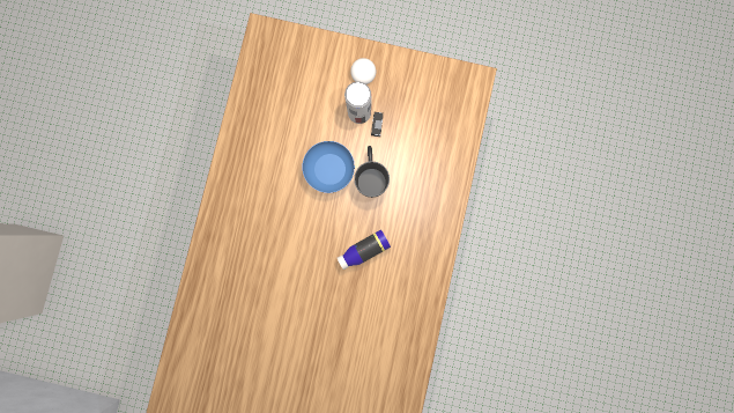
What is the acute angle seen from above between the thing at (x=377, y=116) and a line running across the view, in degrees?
about 83°
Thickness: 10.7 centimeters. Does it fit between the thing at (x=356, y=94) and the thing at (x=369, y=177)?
no
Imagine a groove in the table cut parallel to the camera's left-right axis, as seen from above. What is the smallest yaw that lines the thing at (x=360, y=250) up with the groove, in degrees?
about 29°
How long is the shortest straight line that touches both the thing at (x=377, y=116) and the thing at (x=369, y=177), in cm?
about 3.5 centimeters
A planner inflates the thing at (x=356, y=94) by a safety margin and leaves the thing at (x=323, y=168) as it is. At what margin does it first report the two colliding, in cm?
about 6.3 centimeters
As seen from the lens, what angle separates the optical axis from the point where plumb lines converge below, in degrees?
about 4°
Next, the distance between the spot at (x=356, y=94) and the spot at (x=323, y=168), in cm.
about 19.7 centimeters
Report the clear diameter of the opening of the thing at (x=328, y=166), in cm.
about 11.1 centimeters
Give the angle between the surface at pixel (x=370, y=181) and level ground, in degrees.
about 0°
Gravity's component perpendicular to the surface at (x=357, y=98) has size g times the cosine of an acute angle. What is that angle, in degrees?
about 2°
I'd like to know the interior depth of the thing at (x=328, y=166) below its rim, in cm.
about 3.7 centimeters
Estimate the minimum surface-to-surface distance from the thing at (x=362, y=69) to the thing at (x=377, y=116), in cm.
about 6.3 centimeters
